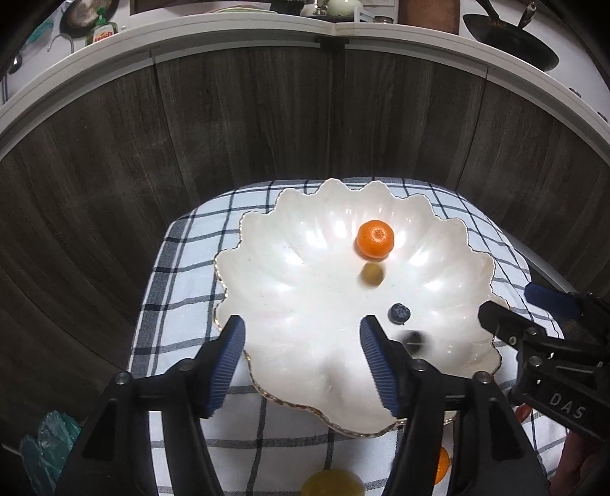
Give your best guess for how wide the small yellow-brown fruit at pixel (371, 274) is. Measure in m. Approximately 0.029 metres.
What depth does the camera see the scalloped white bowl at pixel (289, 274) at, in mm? Estimated at 264 millimetres.
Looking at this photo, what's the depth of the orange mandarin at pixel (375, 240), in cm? Maybe 26.2 centimetres.
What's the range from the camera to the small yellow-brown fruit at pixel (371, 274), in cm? Looks like 26.6 centimetres.
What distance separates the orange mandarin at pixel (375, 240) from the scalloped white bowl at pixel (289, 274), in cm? I get 10.7 centimetres.
